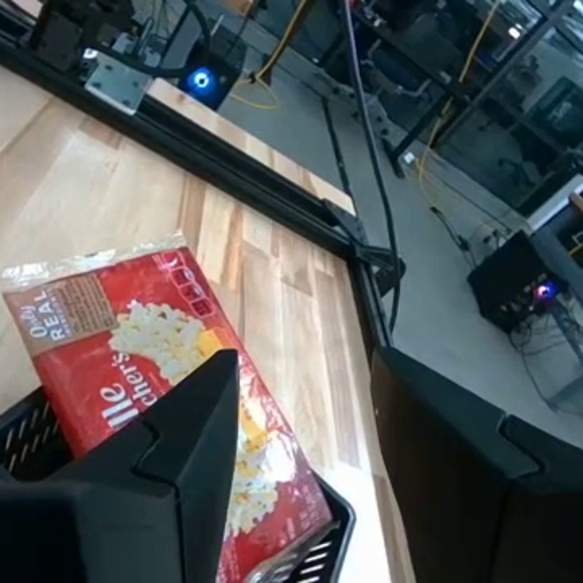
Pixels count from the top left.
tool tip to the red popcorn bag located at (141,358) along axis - 114 mm
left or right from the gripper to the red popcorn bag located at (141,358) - left
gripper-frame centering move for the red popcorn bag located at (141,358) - left by 67 mm / down by 56 mm
